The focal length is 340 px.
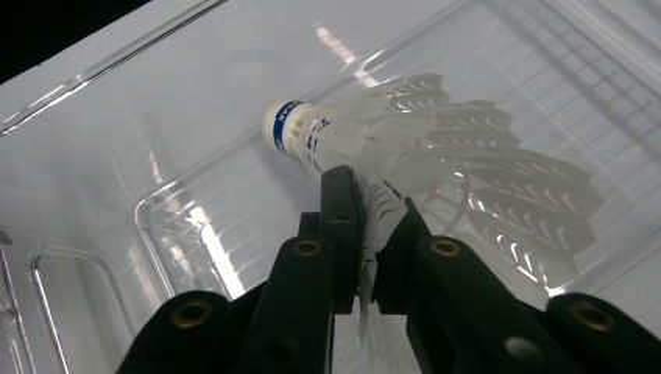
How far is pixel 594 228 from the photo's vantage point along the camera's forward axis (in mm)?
146

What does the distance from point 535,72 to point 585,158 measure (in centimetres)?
5.0

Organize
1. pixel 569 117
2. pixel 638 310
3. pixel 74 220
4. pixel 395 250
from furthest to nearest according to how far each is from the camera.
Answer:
pixel 74 220 → pixel 569 117 → pixel 638 310 → pixel 395 250

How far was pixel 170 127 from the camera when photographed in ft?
0.634

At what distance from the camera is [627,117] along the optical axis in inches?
6.30

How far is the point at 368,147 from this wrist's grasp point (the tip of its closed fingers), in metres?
0.020

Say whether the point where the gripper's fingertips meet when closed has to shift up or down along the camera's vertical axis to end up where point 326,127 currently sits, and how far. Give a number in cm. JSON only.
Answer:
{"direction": "up", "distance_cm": 2.9}

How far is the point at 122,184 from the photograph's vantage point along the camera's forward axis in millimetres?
186

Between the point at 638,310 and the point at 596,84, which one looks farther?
the point at 596,84

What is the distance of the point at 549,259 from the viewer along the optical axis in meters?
0.134

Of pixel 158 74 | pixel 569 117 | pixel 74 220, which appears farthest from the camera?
pixel 158 74

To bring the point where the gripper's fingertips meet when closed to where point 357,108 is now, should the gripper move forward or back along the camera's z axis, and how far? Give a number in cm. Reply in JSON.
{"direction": "forward", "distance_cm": 1.8}

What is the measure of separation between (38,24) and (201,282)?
0.225m

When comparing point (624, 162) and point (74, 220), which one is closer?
point (624, 162)

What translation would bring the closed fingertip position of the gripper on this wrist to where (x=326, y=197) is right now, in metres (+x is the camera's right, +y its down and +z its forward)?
(-0.010, -0.004, -0.021)

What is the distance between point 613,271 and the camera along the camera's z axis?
0.467 ft

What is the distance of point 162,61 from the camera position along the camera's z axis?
209mm

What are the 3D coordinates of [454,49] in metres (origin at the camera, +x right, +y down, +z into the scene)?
(0.068, -0.075, 0.184)

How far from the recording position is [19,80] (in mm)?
220

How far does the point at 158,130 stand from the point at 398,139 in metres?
0.145

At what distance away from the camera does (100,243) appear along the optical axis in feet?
0.583

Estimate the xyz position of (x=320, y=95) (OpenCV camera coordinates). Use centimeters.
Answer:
(-0.5, -5.0, 18.6)

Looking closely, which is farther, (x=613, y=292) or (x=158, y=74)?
(x=158, y=74)

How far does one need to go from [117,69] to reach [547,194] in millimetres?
248

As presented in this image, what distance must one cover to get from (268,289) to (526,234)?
0.385 feet

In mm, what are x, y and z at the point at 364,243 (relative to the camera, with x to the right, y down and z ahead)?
(9, 14, 86)

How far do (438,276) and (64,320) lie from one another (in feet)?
0.633
